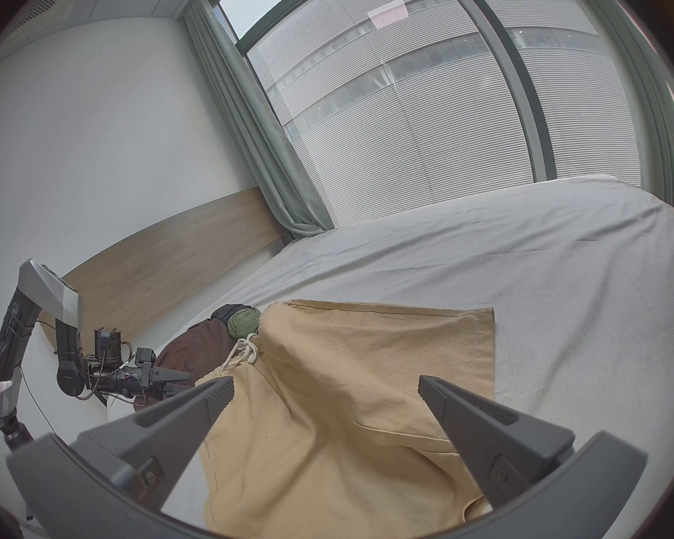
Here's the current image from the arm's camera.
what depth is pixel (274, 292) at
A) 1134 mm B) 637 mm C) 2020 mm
B
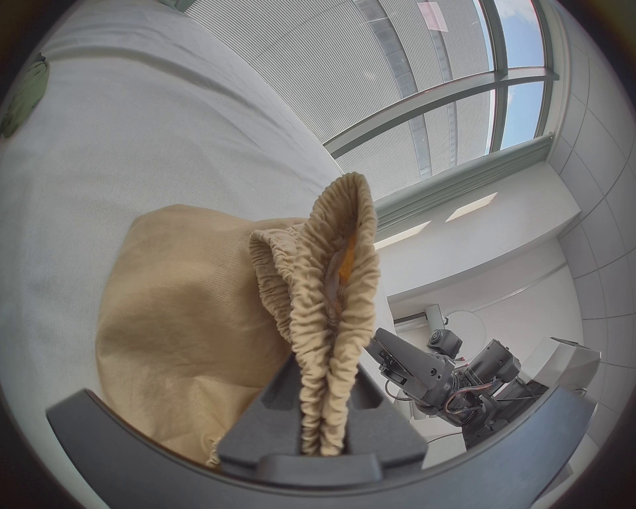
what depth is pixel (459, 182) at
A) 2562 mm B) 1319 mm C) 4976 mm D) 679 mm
B
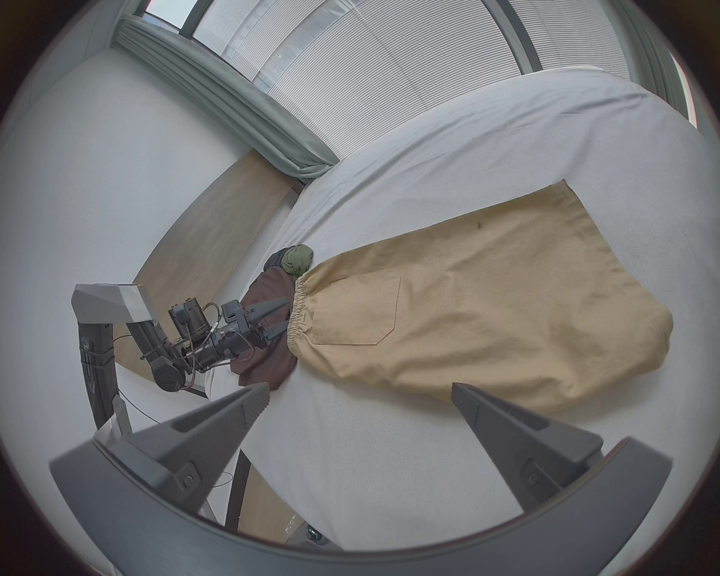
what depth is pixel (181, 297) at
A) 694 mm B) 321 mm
A
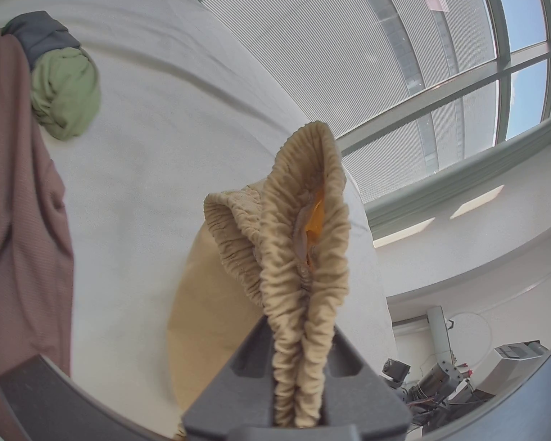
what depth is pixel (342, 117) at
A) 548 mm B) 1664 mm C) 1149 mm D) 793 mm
C
